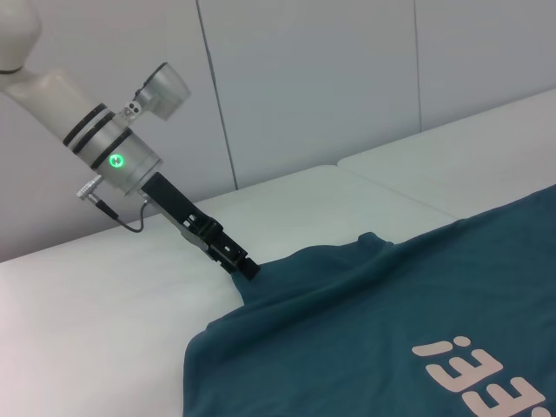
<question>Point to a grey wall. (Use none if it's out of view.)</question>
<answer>(347, 78)</answer>
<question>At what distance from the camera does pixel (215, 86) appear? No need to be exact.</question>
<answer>83 cm</answer>
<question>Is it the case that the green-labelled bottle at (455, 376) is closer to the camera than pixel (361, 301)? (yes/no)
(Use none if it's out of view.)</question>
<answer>none</answer>
